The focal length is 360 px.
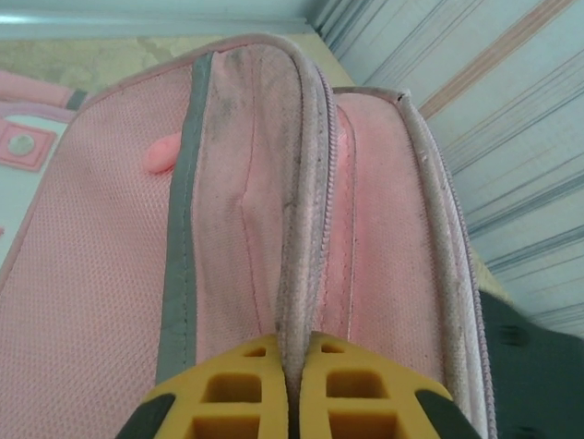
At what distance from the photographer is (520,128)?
1.828ft

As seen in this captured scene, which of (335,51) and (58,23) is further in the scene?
(335,51)

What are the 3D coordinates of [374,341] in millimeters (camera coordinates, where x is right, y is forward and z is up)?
(22, 98, -33)

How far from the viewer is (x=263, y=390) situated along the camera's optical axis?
0.066 m

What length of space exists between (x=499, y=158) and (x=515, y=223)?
115 millimetres

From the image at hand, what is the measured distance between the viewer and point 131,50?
408 millimetres

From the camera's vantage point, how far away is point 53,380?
138mm

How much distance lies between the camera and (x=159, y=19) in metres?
0.449

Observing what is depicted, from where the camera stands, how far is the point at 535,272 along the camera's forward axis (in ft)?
2.028

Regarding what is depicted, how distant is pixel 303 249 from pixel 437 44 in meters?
0.635

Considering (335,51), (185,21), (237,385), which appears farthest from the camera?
(335,51)

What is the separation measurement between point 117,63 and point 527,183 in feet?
1.999

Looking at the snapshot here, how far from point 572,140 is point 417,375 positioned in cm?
60.8

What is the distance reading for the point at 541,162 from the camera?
55.6cm

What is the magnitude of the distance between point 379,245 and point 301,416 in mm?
61

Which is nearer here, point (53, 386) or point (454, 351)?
point (454, 351)

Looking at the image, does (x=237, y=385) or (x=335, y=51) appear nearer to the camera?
(x=237, y=385)

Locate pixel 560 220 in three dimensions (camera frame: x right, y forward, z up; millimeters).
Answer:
(423, 567, -1)

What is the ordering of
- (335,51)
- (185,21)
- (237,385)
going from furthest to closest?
(335,51) > (185,21) > (237,385)

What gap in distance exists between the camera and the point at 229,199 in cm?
13.7

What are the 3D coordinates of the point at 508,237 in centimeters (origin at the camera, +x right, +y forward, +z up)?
(37.8, 62.8, -3.2)

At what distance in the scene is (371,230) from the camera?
111 millimetres

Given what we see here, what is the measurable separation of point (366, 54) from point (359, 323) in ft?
2.238
